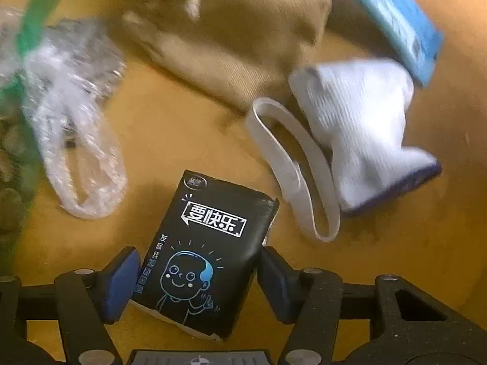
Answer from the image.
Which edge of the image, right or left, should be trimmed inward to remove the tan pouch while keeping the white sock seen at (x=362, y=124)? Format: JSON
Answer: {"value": "left"}
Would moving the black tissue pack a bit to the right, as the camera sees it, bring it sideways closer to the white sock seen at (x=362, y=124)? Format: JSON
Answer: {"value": "yes"}
